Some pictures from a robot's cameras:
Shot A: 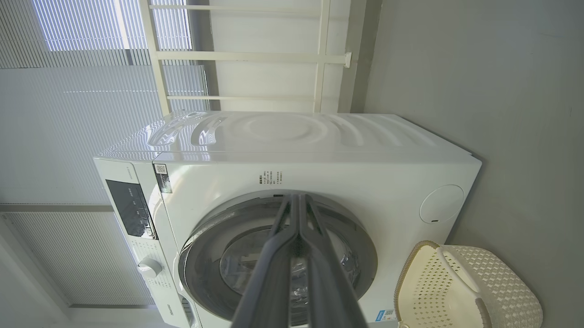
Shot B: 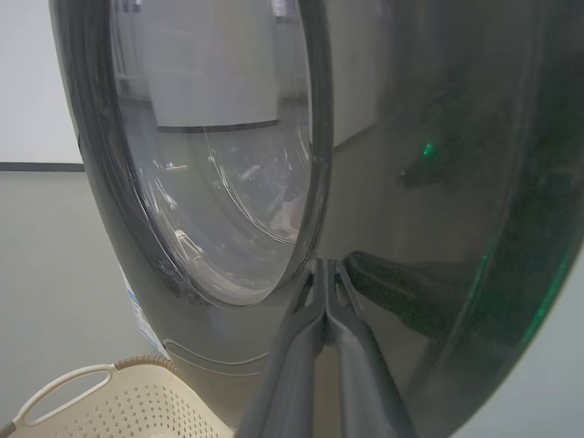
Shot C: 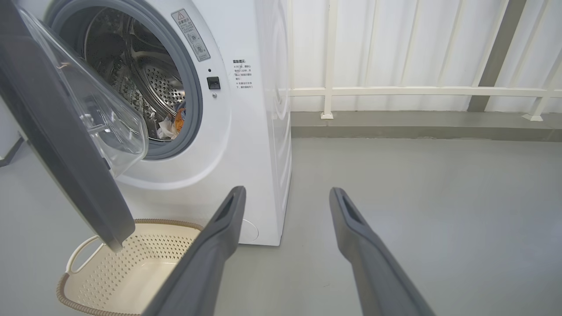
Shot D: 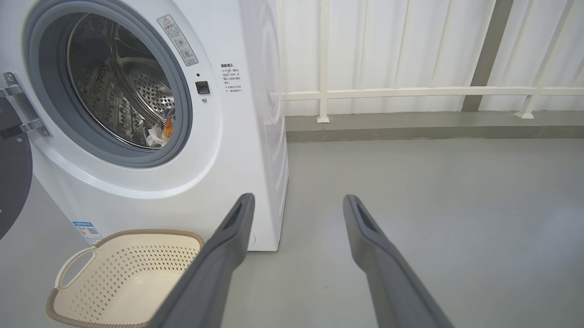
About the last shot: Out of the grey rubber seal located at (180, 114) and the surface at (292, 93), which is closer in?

The grey rubber seal located at (180, 114) is closer.

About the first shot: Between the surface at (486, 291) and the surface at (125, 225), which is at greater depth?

Farther: the surface at (125, 225)

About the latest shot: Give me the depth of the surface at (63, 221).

That's 78.0 centimeters.

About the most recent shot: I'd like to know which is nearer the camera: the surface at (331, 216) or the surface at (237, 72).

The surface at (237, 72) is closer.

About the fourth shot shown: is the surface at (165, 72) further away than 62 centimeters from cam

No.

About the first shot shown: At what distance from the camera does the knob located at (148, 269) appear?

53.4 centimeters or so.

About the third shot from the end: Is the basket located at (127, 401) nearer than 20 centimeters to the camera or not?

No.

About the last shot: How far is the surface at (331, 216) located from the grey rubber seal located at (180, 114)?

About 53.1 centimeters.

